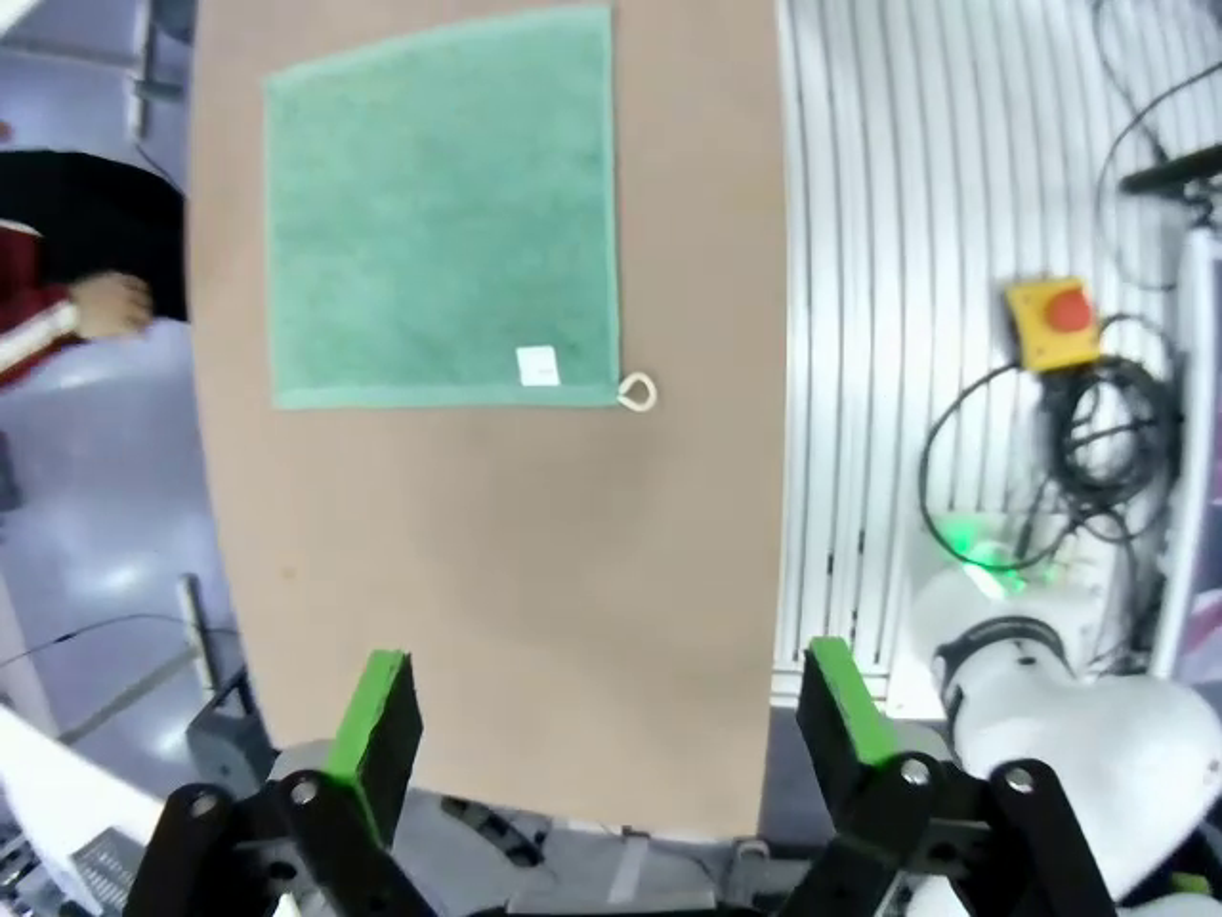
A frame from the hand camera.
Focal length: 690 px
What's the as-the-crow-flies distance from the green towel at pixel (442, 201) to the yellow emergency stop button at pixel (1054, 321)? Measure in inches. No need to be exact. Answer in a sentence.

Going straight from the green towel at pixel (442, 201) to the yellow emergency stop button at pixel (1054, 321) covers 21 in.

